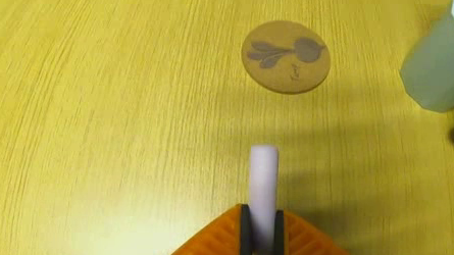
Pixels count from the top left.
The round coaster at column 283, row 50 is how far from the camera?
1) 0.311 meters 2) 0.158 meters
1)
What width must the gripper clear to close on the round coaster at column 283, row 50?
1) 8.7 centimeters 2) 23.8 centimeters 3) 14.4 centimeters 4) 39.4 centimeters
1)
